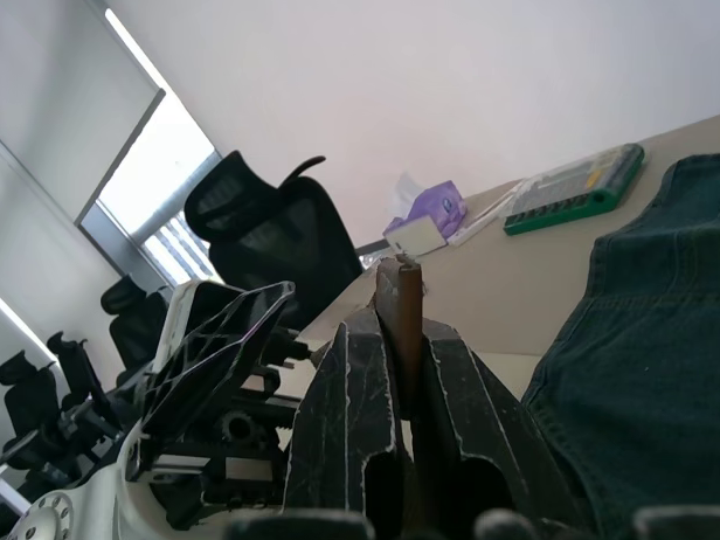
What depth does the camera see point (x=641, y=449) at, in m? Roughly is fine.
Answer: 0.23m or so.
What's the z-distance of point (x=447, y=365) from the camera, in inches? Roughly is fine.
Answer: Depth: 3in.
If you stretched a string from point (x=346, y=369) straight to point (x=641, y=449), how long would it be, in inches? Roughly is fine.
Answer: roughly 9in
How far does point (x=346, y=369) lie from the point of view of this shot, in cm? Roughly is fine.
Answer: 7cm from the camera.
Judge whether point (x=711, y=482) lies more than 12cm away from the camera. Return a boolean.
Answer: True
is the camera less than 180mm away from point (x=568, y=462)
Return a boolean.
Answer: False
